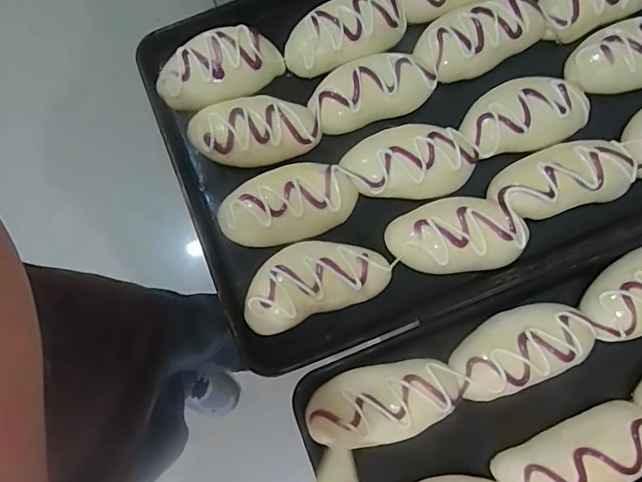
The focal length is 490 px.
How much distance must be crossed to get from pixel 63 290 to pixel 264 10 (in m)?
0.40

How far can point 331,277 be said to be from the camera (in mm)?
481

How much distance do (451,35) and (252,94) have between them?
0.733 feet

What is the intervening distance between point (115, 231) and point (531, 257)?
5.829 ft

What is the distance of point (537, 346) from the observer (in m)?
0.46

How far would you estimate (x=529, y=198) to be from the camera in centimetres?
49.2

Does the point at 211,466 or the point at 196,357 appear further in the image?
the point at 211,466

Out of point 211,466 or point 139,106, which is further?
point 139,106

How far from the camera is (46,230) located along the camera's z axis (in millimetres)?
1896

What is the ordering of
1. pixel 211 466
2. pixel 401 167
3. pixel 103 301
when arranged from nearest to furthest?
pixel 401 167, pixel 103 301, pixel 211 466

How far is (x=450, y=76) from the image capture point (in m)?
0.53

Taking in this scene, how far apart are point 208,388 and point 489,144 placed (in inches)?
37.95

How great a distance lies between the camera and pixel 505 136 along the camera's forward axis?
1.671ft

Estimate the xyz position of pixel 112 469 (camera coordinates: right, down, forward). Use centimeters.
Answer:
(-24.0, 26.3, 56.9)

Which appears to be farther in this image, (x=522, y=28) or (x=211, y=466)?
(x=211, y=466)

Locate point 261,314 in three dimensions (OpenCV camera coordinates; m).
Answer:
(-0.059, 0.072, 0.484)

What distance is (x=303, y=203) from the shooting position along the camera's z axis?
1.604ft

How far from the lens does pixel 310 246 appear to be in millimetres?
498

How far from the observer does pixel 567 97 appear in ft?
1.66

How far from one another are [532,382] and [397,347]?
130 mm

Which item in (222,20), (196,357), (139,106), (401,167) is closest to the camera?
(401,167)

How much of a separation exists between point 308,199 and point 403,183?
10.0 centimetres

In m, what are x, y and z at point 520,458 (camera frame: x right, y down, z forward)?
(0.188, 0.205, 0.470)
